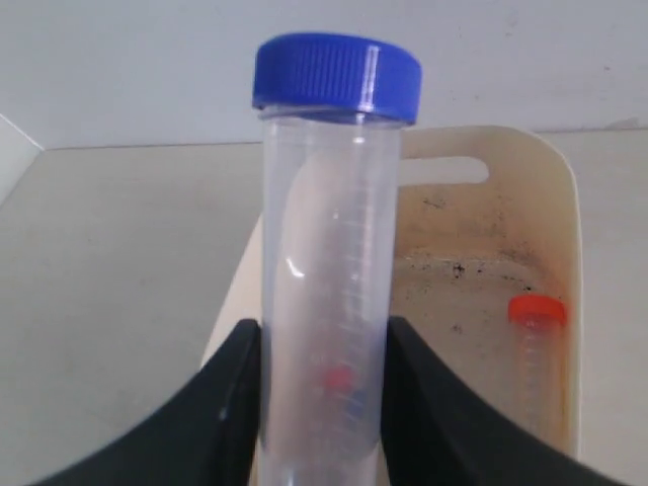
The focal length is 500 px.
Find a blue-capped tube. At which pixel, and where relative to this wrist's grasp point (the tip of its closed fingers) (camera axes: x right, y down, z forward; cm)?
[324,243], offset (0.1, -2.8, -2.1)

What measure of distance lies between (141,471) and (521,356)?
0.32m

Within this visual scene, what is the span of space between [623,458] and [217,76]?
453 millimetres

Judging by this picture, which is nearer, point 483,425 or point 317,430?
point 483,425

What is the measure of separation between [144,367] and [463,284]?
294 millimetres

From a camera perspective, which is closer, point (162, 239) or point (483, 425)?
point (483, 425)

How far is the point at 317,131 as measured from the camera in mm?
97

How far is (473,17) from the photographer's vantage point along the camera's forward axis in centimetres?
35.8

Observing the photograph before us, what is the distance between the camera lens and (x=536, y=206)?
30.3cm

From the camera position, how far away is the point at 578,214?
0.23m

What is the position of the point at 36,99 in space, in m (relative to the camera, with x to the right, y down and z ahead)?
(-0.376, -0.163, 0.663)

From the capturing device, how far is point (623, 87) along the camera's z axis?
372mm

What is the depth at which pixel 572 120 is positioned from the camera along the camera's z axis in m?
0.41

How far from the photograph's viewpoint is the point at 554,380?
317 millimetres

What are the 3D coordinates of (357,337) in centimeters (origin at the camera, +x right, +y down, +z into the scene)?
(0.7, 2.3, 10.2)

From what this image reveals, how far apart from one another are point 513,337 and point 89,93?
0.55 metres

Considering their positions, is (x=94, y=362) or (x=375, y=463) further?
(x=94, y=362)

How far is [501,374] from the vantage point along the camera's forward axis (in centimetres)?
33.2
